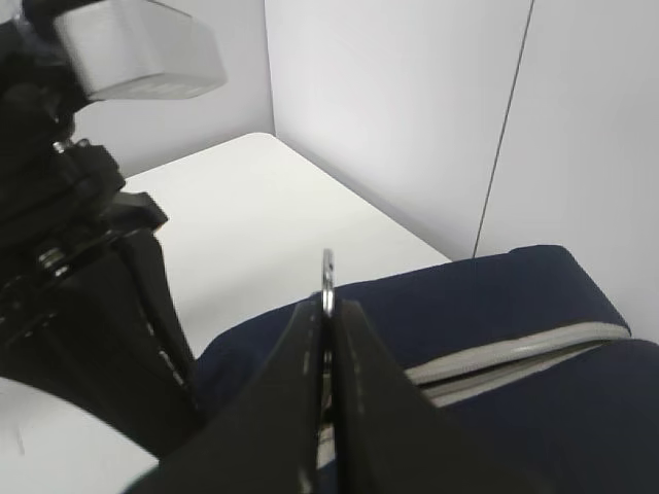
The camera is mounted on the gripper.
Camera-to-spot at (203, 258) range? I need it in cm.
About 58.8cm.
75cm: is the spot at (622, 246) farther than that from the camera? Return a boolean.
False
Depth estimate for the spot at (268, 161), please. I need it in cm.
That's 74.6cm.
Estimate the distance that separates the spot at (622, 246) and the spot at (169, 163). I need it in cm.
Roughly 60.3cm in a straight line.
